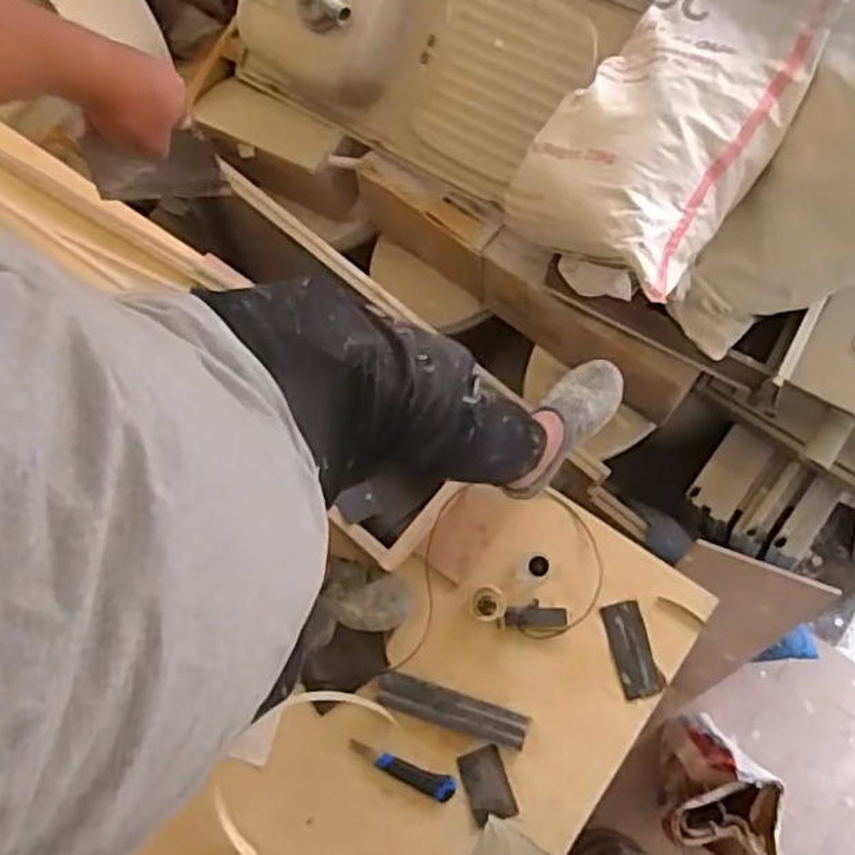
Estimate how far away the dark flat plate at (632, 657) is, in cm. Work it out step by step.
Opposite edges: (615, 602), (649, 697)
Actual span across the view ≈ 16.3 cm
Span in the image = √((649 - 615)² + (697 - 602)²) = 101 px
Focal length ≈ 780 px
Depth = focal length · actual span / span in the image = 780 · 16.3 / 101 = 125.9 cm
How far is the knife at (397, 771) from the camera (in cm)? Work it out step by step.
Opposite edges: (350, 742), (455, 794)
Actual span across the view ≈ 18.5 cm
Span in the image = √((455 - 350)² + (794 - 742)²) = 117 px
Depth = focal length · actual span / span in the image = 780 · 18.5 / 117 = 123.3 cm
